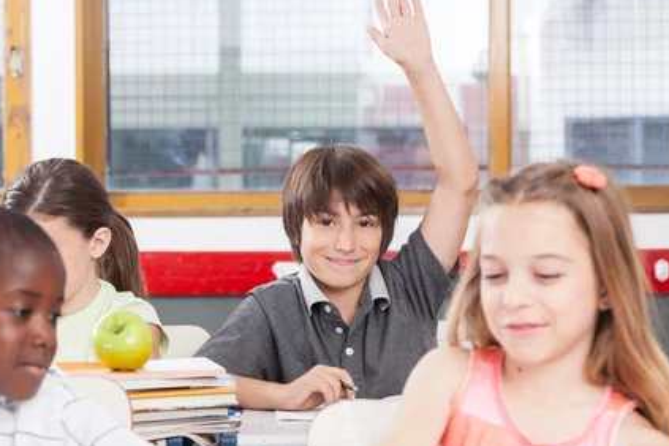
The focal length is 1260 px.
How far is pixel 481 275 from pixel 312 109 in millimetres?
2430

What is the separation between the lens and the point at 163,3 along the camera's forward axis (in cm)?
417

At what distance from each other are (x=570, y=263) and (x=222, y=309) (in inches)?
96.2

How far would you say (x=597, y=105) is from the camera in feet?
13.8

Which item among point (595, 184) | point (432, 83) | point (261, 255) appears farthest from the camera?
point (261, 255)

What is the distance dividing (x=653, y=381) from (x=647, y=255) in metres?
2.33

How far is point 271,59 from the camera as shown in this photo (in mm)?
4192

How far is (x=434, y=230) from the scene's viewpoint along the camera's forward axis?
9.38ft

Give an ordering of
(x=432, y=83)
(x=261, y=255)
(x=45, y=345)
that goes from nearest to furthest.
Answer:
1. (x=45, y=345)
2. (x=432, y=83)
3. (x=261, y=255)

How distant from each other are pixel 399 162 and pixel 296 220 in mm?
1372

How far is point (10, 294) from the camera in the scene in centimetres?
148

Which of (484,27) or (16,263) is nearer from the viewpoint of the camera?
(16,263)

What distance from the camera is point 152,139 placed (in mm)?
4199

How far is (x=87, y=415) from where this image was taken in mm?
1551

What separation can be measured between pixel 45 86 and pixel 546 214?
2664 mm

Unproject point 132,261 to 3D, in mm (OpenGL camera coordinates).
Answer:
(-517, -99, -3225)

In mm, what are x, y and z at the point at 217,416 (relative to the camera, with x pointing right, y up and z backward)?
(-227, -376, -2452)

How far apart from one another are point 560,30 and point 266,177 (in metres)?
1.08

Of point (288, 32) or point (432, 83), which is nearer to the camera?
point (432, 83)

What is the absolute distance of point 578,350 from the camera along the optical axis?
5.94ft

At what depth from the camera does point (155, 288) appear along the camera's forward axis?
4049mm

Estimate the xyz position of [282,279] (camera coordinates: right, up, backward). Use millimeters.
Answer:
(-120, -129, -2909)

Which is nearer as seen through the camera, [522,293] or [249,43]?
[522,293]
